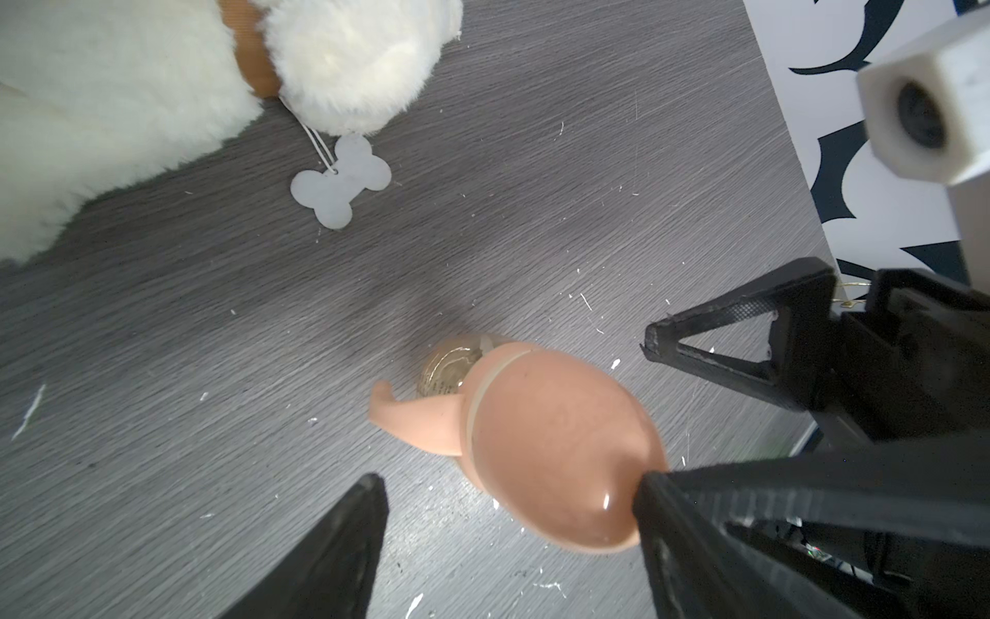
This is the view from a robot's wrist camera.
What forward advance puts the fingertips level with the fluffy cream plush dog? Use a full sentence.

The axial distance from the jaws to the fluffy cream plush dog is 0.081 metres.

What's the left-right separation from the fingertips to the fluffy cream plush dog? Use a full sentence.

With respect to the gripper tips, the lateral displacement of the fluffy cream plush dog is 0.137 metres to the left.

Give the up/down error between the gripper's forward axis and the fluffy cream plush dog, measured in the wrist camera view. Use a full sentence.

In the gripper's frame, the fluffy cream plush dog sits relative to its pointing line, up or down, at 0.094 metres up.

